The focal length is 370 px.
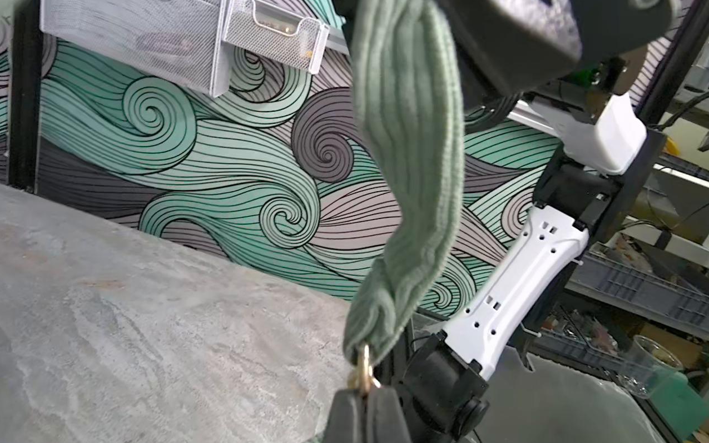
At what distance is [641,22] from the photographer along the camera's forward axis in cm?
10.5

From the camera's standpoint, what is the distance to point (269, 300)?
2.142ft

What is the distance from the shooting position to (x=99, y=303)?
533mm

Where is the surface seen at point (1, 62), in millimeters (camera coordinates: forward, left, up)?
(630, 594, 254)

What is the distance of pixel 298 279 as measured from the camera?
0.794 metres

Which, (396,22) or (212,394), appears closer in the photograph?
(396,22)

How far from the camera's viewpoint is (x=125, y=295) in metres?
0.561

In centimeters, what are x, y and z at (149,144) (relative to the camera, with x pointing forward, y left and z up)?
(70.8, 38.5, 13.8)

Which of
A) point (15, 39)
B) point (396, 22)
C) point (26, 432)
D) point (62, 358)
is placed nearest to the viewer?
point (396, 22)

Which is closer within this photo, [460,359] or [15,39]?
[460,359]

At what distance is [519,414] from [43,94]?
0.982 metres

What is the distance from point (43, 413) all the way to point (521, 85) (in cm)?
51.0

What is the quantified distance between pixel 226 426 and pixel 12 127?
2.143 feet

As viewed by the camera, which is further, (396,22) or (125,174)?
(125,174)

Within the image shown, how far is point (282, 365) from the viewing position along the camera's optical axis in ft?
1.783

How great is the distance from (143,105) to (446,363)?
0.652m

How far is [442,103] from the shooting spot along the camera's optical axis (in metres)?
0.075

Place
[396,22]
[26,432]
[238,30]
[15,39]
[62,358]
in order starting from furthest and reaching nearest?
[15,39] > [238,30] > [62,358] > [26,432] > [396,22]

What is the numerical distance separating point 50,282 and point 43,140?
33.6cm

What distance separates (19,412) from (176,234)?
16.18 inches

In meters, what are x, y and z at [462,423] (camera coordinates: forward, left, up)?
(0.414, -0.117, -0.202)

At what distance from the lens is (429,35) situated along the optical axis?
0.073 meters

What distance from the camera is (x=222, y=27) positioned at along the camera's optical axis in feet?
1.744
